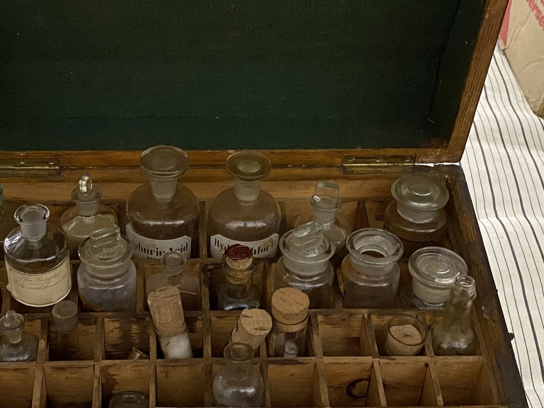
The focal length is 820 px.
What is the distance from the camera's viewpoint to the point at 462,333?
2.91 feet

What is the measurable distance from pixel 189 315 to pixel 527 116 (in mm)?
925

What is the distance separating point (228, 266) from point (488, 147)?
785 mm

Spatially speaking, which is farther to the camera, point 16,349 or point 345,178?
point 345,178

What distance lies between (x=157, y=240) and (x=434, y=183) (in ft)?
1.10

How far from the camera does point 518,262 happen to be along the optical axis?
1.29 meters

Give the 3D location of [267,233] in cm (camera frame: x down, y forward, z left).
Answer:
(4, 99, 1)

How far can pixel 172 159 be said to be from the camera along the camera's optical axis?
3.09ft

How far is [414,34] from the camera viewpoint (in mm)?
1058

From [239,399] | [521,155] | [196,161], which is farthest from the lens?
[521,155]

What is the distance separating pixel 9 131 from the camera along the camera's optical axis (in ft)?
3.47

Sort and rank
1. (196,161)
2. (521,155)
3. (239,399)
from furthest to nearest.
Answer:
(521,155)
(196,161)
(239,399)

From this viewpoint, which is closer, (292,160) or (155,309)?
(155,309)

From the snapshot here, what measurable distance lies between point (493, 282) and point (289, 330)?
0.85 feet

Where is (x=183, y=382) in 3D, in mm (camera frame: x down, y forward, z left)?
(187, 851, 93)

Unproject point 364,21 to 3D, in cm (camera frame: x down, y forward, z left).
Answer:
(-23, 104, -11)

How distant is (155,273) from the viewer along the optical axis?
0.96 metres

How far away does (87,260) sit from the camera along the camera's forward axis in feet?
2.83

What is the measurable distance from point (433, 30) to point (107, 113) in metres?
0.43

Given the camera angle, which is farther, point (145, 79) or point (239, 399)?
point (145, 79)

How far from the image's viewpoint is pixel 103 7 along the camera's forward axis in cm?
98

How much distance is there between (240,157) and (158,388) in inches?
11.1

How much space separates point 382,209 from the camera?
43.3 inches
